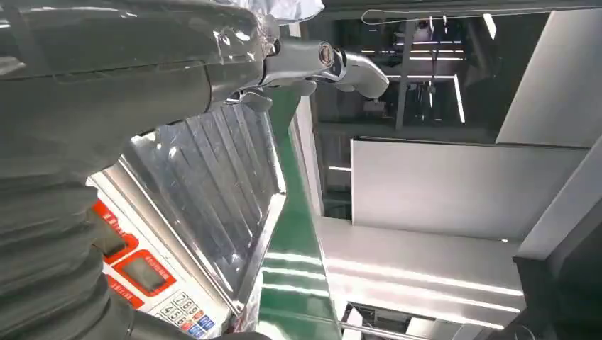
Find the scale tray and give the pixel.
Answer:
(212, 184)

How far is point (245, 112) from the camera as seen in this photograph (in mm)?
390

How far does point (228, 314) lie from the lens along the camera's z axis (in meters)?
0.401

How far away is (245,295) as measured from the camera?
15.71 inches

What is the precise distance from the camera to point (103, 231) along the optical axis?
0.708 feet
